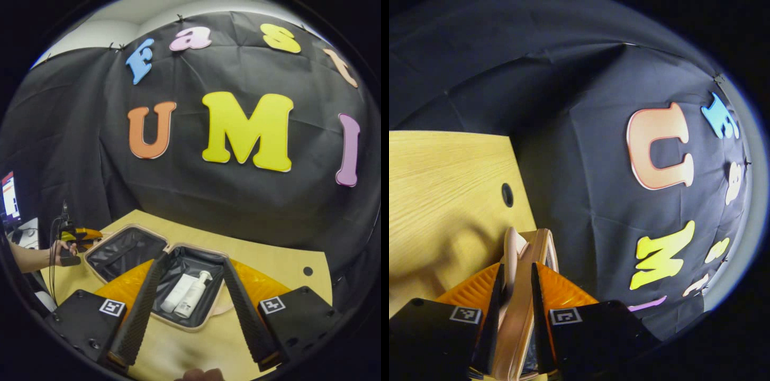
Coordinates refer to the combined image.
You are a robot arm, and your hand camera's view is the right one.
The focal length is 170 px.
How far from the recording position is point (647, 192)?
19.83 inches

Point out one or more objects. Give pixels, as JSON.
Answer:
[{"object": "suitcase", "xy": [525, 264]}]

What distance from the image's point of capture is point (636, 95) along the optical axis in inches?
15.82

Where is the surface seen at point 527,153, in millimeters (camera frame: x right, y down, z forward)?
(-137, -116, 435)

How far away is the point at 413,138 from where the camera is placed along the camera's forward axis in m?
0.095

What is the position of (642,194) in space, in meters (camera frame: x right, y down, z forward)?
(0.202, 0.013, 0.503)

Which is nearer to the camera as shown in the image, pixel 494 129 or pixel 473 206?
pixel 473 206

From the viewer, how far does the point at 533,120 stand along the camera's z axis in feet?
1.330

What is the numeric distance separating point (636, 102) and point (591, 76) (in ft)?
0.497

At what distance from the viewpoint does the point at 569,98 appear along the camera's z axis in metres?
0.387

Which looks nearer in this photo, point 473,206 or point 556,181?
point 473,206

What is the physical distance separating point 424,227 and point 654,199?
0.570 meters

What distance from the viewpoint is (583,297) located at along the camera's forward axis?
8.6 cm

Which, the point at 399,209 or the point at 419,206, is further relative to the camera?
the point at 419,206

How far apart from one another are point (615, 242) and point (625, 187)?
21.3cm

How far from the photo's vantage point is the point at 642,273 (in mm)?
618

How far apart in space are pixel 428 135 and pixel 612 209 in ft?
1.599

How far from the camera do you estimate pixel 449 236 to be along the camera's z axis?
0.430 feet
